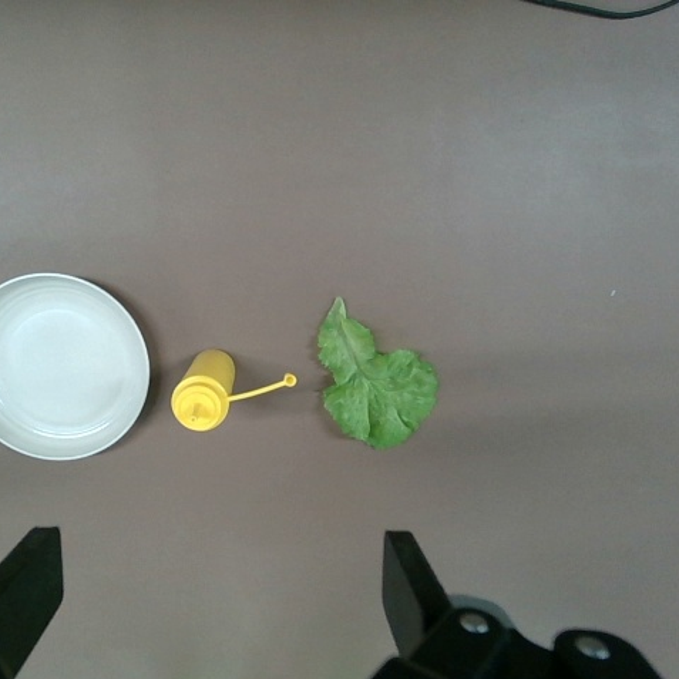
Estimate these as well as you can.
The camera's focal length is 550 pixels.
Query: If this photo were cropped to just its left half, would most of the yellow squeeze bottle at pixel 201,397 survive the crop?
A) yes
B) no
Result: A)
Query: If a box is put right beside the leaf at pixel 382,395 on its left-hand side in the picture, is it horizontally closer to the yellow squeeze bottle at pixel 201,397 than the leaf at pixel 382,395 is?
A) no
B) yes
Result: B)
